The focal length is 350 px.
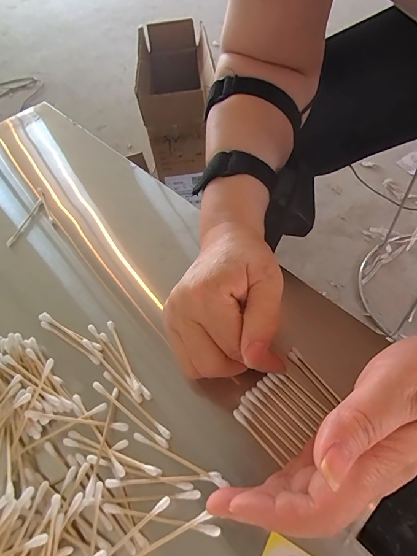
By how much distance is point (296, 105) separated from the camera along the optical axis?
1.110 feet

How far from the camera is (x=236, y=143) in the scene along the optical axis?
317 millimetres

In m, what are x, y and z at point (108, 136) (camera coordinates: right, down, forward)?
(-0.377, -0.536, 1.295)

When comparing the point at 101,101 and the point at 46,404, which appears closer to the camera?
the point at 46,404

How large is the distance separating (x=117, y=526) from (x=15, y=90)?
1877 mm

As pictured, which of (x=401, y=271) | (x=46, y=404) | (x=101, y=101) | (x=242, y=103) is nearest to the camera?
(x=46, y=404)

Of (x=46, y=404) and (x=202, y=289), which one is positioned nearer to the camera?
(x=202, y=289)

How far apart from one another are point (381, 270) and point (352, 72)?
1.695ft

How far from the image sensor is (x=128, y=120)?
135.7 centimetres

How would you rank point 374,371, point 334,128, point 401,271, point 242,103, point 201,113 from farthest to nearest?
1. point 401,271
2. point 201,113
3. point 334,128
4. point 242,103
5. point 374,371

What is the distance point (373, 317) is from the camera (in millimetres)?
762

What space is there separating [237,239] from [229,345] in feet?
0.246

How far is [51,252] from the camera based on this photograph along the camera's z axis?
39.2cm

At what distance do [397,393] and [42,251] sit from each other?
36.1 centimetres

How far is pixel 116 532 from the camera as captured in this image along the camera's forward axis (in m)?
0.216

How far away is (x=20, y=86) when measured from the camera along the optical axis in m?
1.573

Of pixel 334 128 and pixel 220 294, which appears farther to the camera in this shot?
pixel 334 128

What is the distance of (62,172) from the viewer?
21.87 inches

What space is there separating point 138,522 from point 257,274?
0.165 metres

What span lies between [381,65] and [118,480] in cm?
53.0

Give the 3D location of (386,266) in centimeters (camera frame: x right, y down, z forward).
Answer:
(42.8, -3.0, 83.1)

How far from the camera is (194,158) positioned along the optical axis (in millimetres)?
809

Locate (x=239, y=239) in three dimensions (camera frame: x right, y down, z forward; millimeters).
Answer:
(22, -28, 249)
